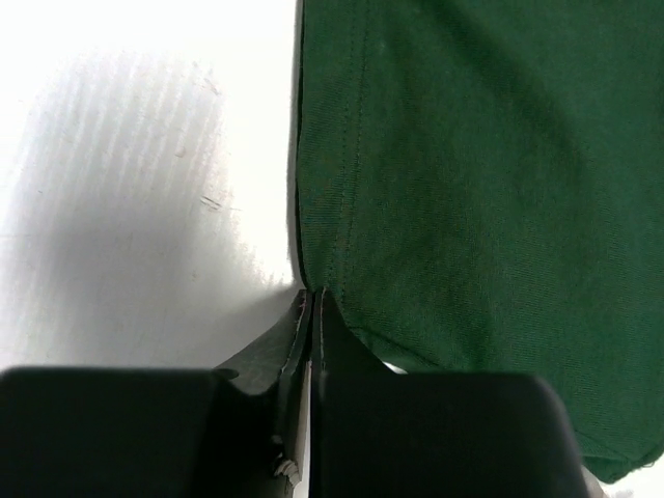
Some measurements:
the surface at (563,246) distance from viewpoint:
0.158 m
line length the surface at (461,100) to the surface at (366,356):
0.112 m
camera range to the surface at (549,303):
0.157 m
